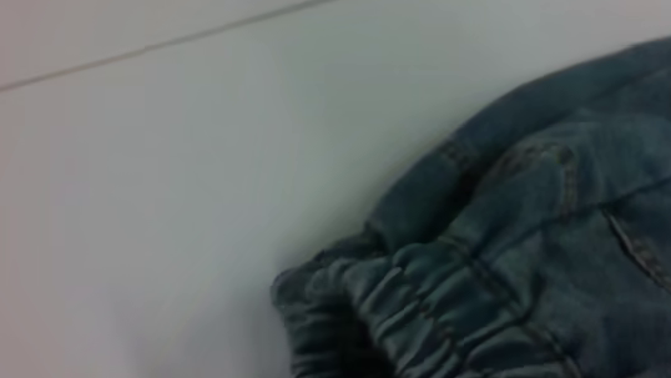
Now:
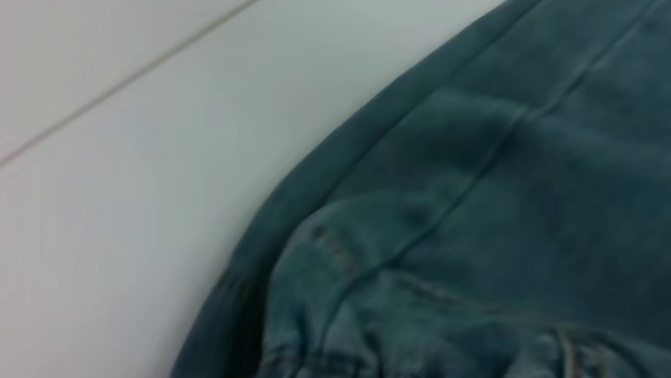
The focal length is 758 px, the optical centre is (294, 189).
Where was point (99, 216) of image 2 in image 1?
[322, 90]
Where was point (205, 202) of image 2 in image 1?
[426, 105]
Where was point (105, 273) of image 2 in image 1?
[319, 140]
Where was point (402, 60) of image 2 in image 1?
[647, 30]
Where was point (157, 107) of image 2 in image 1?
[393, 12]
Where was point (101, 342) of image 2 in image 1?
[306, 198]
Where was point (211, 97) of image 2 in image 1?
[447, 16]
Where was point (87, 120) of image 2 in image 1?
[325, 6]
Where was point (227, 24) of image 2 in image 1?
out of view
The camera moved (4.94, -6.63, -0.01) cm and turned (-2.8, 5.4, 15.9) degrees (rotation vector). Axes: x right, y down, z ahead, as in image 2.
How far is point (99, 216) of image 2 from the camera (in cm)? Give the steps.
In image 1: (322, 90)
Lens distortion: small
Corrected for the turn = (322, 90) rotated by (2.8, -5.4, -15.9) degrees = (218, 58)
Parallax in y = 58 − 216 = -158 px
Pixels from centre = 58 − 189 = -131 px
Depth = (focal length × move down − pixels from centre × move ahead) / parallax = (758 × (-6.63) − (-131) × (-0.01)) / (-158) = (-5025.54 − 1.31) / (-158) = -5026.85 / (-158) = 31.8 cm
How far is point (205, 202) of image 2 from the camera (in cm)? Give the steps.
In image 1: (426, 105)
Lens distortion: small
Corrected for the turn = (426, 105) rotated by (2.8, -5.4, -15.9) degrees = (322, 46)
Parallax in y = 46 − 202 = -156 px
Pixels from centre = 46 − 189 = -143 px
Depth = (focal length × move down − pixels from centre × move ahead) / parallax = (758 × (-6.63) − (-143) × (-0.01)) / (-156) = (-5025.54 − 1.43) / (-156) = -5026.97 / (-156) = 32.2 cm
